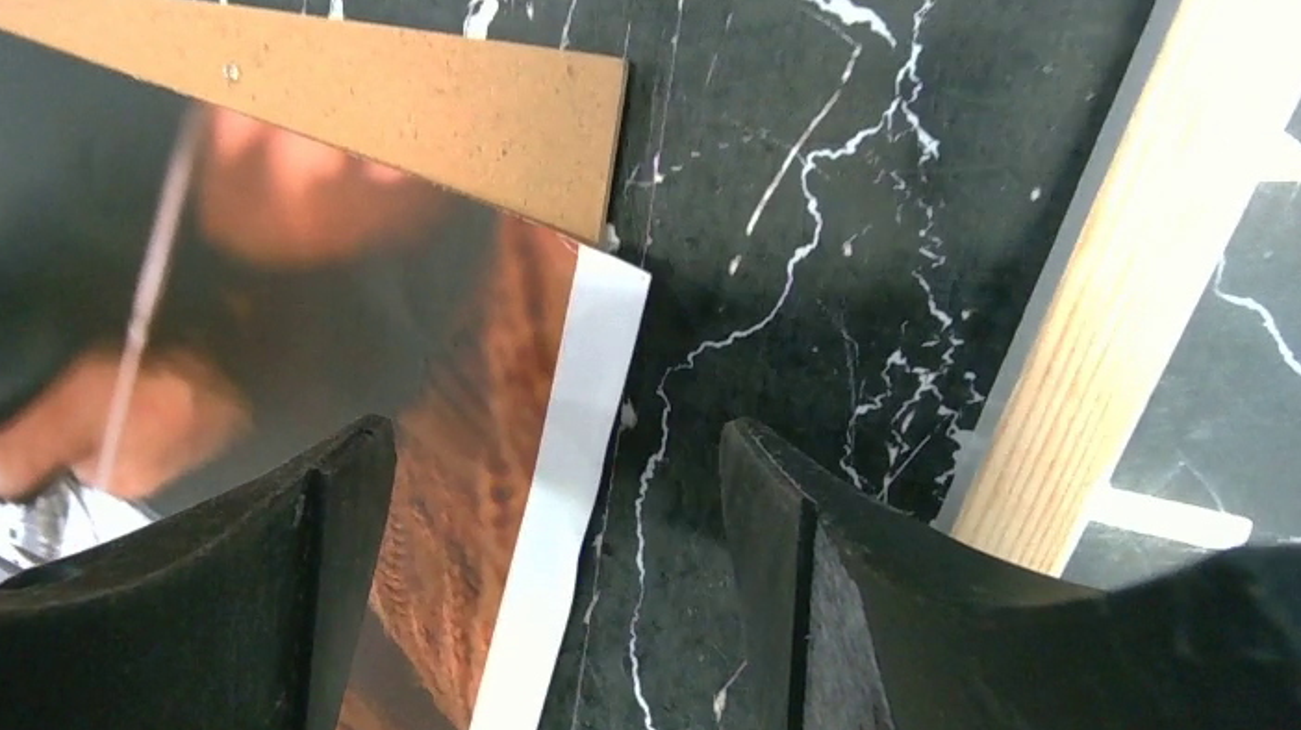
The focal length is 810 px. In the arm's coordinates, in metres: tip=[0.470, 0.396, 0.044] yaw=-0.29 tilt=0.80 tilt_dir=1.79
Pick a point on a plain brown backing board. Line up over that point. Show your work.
Plain brown backing board: pixel (486, 113)
Going straight down, the gripper lands at: (592, 411)
Offset right in the image: about -0.023 m
Offset up in the image: about 0.060 m
Image right, in the arm's axes = (cos(yaw), sin(yaw)) = (cos(-0.29), sin(-0.29)) = (0.958, -0.286)
Image up, in the arm's axes = (-sin(yaw), cos(yaw)) = (0.286, 0.958)
Move = offset right * image right + offset up * image up = -0.023 * (0.958, -0.286) + 0.060 * (0.286, 0.958) = (-0.005, 0.064) m
Target = tip + move = (0.470, 0.396) + (-0.005, 0.064) = (0.465, 0.460) m
Distance to move = sqrt((-0.005)^2 + 0.064^2) = 0.064 m
Lined up to begin with (within 0.02 m)? 0.064 >= 0.02, so no
